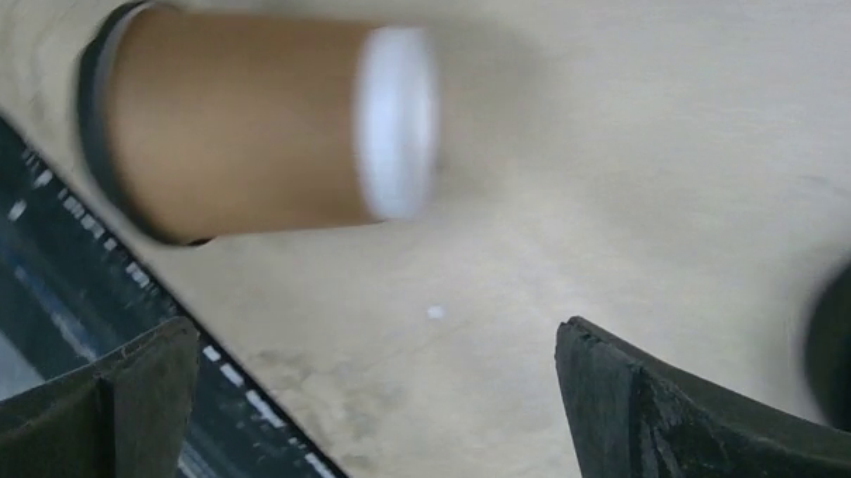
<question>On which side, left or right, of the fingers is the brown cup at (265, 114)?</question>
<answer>Left</answer>
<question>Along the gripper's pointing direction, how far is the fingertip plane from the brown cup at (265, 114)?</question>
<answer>6.5 cm</answer>
